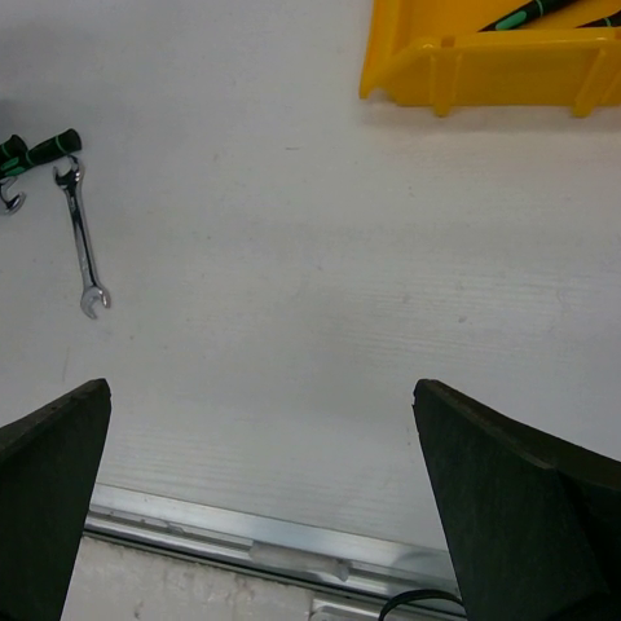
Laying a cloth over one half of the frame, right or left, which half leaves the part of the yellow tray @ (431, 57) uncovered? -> left
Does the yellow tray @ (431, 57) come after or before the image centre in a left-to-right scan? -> after
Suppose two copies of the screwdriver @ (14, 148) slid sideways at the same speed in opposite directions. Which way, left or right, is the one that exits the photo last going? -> right
